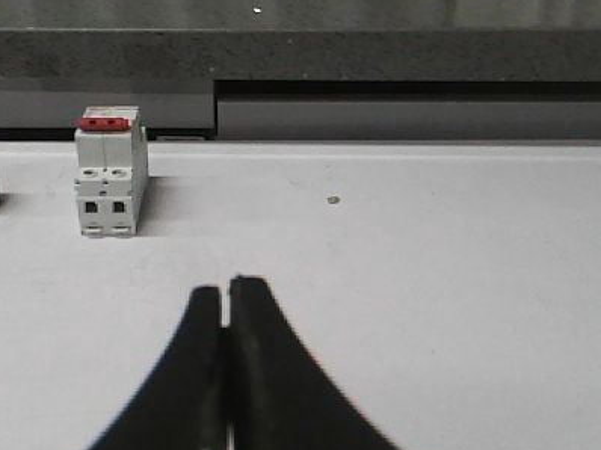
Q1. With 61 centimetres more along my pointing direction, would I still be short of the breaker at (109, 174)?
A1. No.

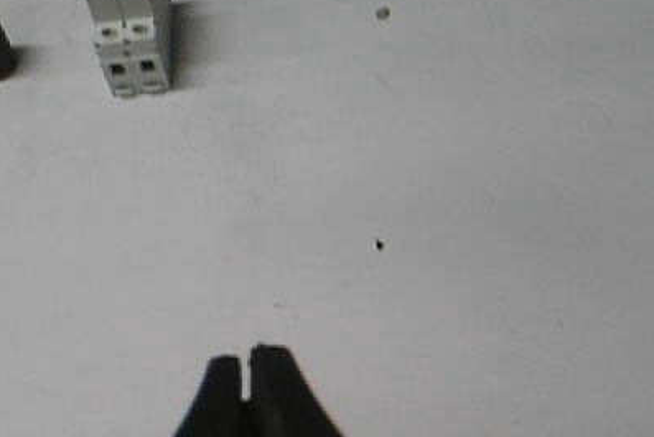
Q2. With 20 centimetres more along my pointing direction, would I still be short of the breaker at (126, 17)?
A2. Yes.

